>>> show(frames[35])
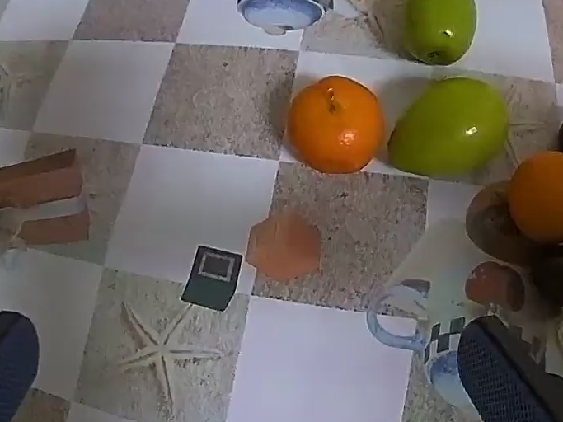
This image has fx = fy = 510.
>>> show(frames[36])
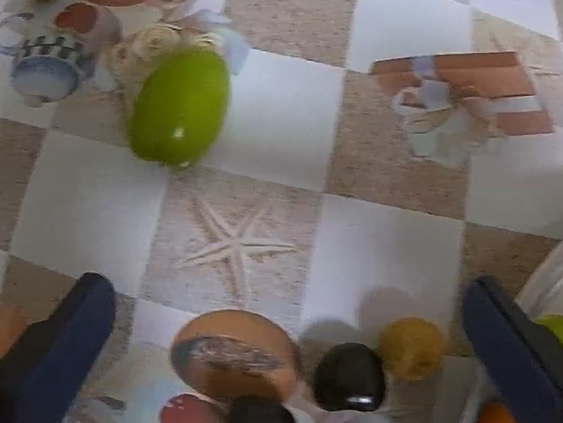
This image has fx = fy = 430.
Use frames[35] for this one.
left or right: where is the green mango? right
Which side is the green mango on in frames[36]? left
